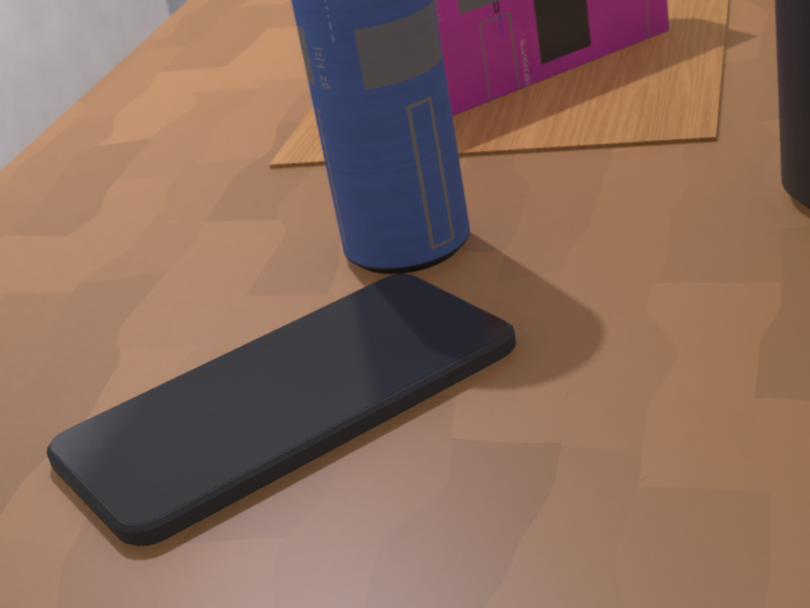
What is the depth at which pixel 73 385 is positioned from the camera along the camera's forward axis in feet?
1.676

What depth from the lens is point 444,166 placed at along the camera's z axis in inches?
20.89

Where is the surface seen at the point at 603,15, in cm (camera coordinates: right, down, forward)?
(10.4, -15.1, 71.3)

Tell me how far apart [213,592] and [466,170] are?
28.8 centimetres

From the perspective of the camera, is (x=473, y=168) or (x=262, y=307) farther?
(x=473, y=168)

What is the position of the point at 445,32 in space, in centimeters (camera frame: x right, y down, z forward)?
(2.0, -13.2, 66.4)

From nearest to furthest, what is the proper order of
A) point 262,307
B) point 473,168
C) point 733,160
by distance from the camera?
point 262,307, point 733,160, point 473,168

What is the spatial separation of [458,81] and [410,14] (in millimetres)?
181

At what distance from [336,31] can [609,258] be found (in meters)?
0.136

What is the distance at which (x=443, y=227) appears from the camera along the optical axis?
0.539m

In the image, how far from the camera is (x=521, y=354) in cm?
47.7

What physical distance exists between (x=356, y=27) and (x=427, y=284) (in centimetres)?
9.9

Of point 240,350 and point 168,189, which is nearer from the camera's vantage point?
point 240,350

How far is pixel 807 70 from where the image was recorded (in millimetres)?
500

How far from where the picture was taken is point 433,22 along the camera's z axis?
511 mm

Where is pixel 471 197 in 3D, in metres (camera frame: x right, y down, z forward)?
(0.029, -0.047, 0.600)

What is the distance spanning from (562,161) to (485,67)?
9.1 centimetres

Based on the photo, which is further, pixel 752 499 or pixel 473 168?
pixel 473 168

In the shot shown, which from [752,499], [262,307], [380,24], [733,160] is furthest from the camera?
[733,160]

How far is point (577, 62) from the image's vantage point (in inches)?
28.11

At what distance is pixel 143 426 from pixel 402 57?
16.4cm

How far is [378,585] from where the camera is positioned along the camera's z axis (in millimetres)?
382

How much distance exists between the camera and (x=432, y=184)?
52.9 cm
